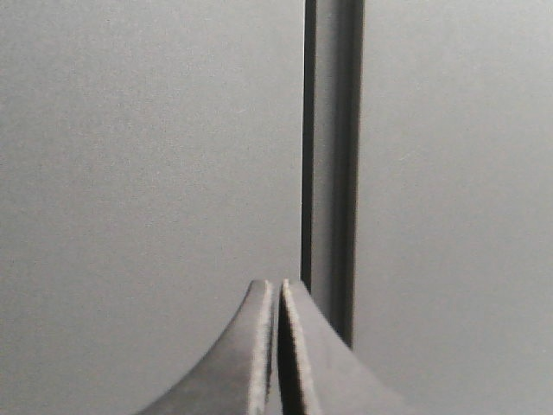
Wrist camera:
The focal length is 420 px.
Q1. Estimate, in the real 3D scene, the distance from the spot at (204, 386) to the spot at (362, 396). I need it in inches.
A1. 1.0 inches

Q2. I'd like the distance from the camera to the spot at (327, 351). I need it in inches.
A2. 3.1 inches

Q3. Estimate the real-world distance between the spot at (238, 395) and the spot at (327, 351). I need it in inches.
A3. 0.8 inches

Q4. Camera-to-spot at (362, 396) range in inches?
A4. 2.6 inches

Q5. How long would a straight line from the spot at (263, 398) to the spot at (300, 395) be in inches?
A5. 0.3 inches

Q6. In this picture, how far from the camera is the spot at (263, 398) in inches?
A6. 2.5 inches

